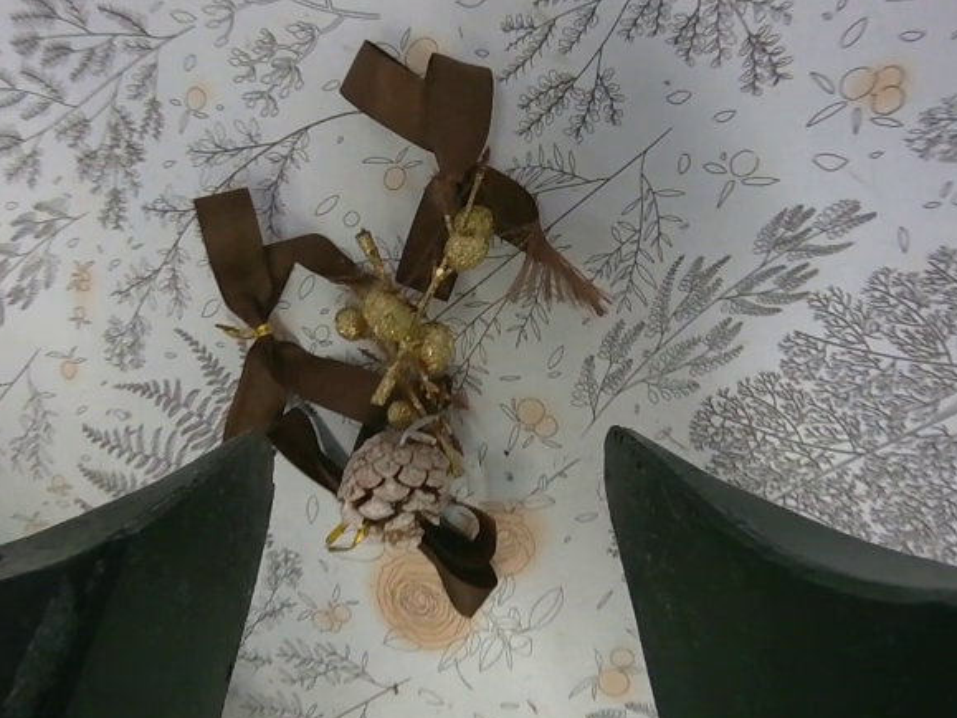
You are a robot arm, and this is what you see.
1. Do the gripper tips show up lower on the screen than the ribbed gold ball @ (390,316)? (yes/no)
Yes.
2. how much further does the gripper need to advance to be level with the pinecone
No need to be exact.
1 inch.
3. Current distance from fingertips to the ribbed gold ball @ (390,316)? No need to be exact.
3 inches.
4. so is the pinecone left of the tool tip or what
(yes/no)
Yes.
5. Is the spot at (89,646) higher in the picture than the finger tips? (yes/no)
No.
